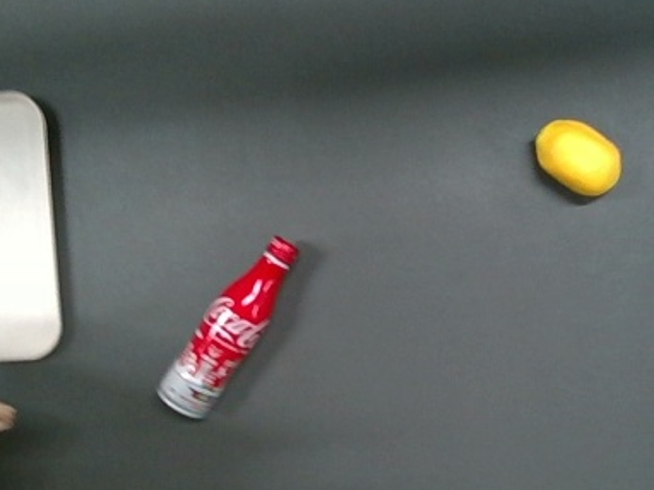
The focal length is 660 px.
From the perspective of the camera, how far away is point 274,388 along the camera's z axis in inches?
25.76

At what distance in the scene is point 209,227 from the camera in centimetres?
67.3

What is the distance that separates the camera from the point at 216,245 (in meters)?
0.670

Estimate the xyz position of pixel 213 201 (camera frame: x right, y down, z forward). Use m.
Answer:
(-0.111, -0.042, 0.673)

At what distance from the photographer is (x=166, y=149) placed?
26.89 inches

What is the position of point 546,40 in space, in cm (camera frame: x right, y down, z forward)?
(20.9, -19.3, 62.6)

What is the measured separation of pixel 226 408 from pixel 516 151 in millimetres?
380

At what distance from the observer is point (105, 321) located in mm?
687

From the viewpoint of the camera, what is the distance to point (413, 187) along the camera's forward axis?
0.640 meters

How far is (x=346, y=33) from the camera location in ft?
2.159

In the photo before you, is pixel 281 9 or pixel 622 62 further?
pixel 281 9

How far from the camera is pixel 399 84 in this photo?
647mm

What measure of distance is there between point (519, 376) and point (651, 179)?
0.224 m

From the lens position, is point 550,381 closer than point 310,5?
Yes

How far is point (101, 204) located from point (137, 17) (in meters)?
0.188

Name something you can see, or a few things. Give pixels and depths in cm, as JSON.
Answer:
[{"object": "yellow lemon", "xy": [577, 158], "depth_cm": 58.2}, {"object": "red soda bottle", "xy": [226, 328], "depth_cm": 61.9}]

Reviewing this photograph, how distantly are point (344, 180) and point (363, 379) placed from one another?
0.640 feet
